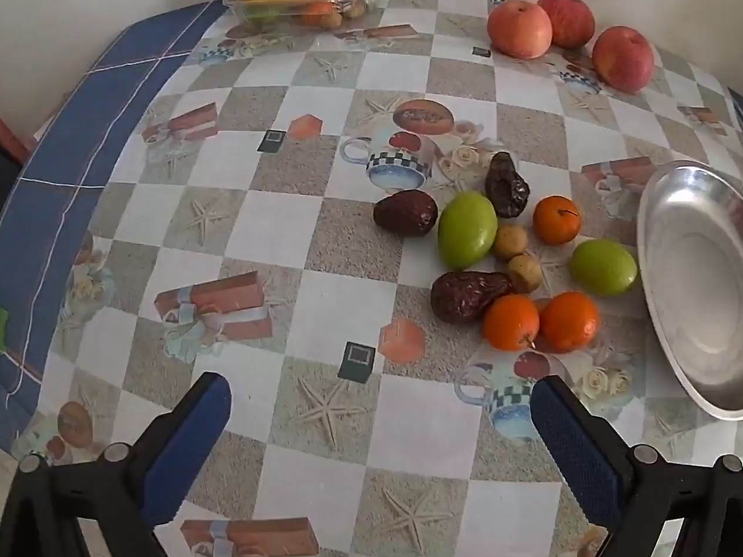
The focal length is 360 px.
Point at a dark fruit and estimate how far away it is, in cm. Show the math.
Pixel: (461, 297)
Opposite edges: (472, 271), (472, 321)
Apparent size = 321 - 271 = 50 px
True size ≈ 3.2 cm
Depth = focal length * true size / apparent size = 360 * 3.2 / 50 = 23.0 cm
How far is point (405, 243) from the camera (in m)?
0.26
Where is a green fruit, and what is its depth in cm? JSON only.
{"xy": [467, 222], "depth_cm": 23.1}
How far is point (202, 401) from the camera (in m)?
0.09
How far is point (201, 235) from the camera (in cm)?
27.5
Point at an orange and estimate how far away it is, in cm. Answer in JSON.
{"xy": [510, 323], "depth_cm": 20.7}
